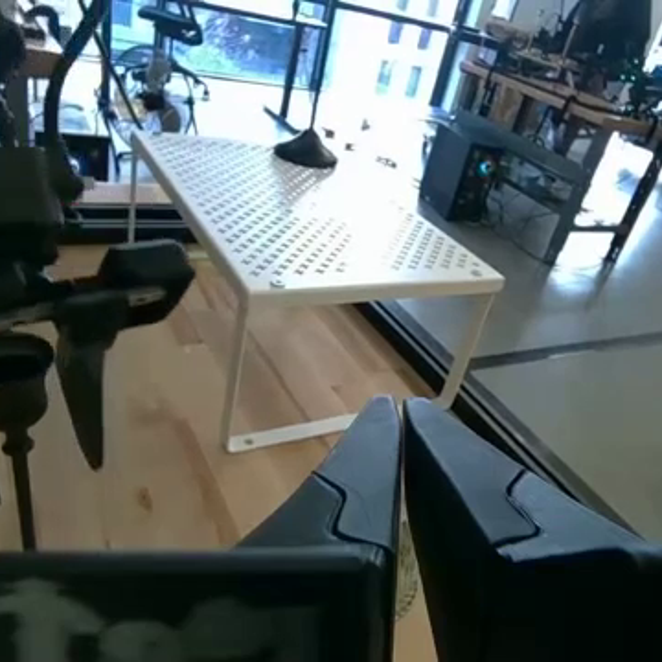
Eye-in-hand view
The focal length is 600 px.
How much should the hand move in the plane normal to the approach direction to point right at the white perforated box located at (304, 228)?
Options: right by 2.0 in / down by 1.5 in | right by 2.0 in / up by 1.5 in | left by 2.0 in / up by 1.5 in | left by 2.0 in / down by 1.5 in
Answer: left by 2.0 in / down by 1.5 in
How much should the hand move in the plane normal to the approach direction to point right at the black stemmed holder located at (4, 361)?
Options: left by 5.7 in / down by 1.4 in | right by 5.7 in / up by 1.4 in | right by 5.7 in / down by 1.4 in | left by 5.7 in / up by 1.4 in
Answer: left by 5.7 in / down by 1.4 in
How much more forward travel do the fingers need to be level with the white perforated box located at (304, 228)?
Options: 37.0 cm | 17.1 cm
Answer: 37.0 cm
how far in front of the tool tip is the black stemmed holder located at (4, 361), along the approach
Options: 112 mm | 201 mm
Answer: 112 mm
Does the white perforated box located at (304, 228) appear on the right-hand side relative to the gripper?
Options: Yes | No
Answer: No
